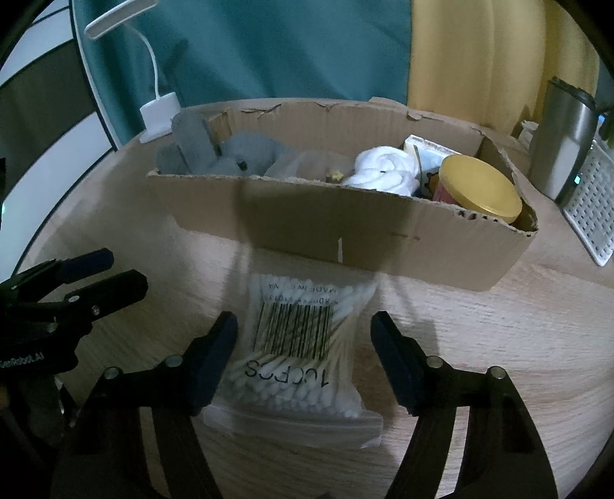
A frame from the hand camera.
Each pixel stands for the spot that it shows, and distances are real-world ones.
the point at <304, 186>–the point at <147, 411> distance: 0.170 m
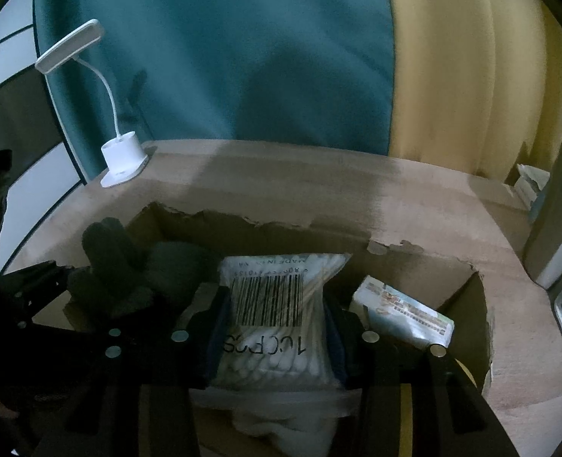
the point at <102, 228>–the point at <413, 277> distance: 0.219 m
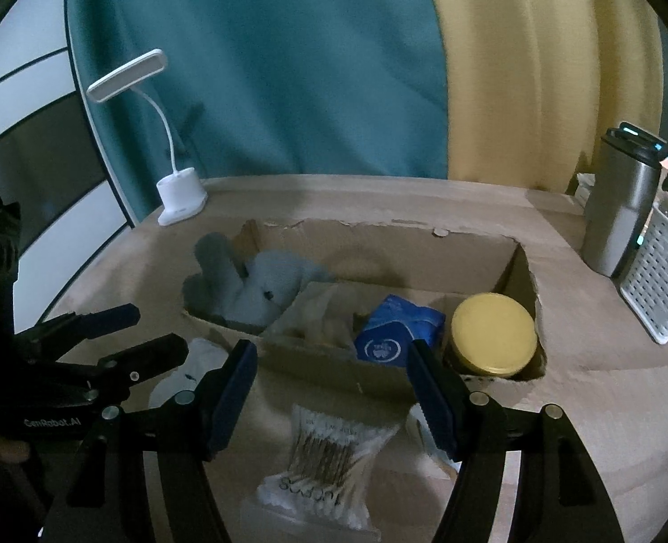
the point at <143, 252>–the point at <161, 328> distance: 0.228 m
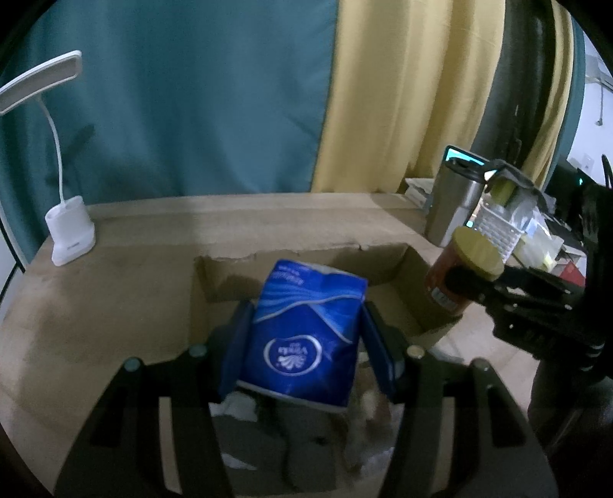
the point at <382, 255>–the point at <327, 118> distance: 0.288 m
